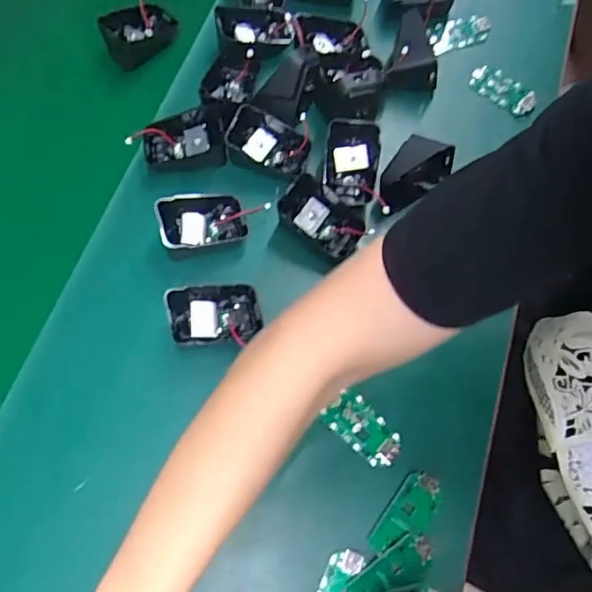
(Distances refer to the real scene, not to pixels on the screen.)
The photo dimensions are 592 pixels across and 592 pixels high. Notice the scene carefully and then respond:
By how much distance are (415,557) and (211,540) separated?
155mm

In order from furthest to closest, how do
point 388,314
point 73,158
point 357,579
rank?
point 73,158, point 357,579, point 388,314

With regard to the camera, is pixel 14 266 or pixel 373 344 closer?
pixel 373 344

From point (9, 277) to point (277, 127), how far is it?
47.6 centimetres

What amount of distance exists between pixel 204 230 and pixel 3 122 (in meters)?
0.349

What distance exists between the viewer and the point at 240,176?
49.0 centimetres

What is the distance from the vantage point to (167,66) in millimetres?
637

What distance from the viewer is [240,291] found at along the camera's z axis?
16.87 inches

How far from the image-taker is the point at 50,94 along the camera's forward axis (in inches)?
24.93

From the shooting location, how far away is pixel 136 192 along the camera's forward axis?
47.4 centimetres

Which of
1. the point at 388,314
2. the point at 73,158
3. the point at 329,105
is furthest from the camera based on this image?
the point at 73,158

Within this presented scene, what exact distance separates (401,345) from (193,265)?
22.8 cm

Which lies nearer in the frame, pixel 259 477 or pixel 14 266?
pixel 259 477

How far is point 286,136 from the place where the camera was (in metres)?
0.483

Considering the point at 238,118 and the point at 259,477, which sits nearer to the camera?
the point at 259,477

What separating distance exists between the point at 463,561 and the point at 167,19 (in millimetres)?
540

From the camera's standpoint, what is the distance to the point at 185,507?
301 millimetres

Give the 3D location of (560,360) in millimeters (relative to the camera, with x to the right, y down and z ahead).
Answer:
(146, 36, 309)

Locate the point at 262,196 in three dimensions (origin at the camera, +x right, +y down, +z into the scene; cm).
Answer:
(-2.9, -8.7, 48.5)

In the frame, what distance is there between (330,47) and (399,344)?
36.0cm

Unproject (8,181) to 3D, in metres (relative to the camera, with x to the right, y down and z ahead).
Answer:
(-0.353, -0.141, 0.687)

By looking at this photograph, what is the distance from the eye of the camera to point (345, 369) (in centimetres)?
29.1

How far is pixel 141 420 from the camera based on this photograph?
41.9cm
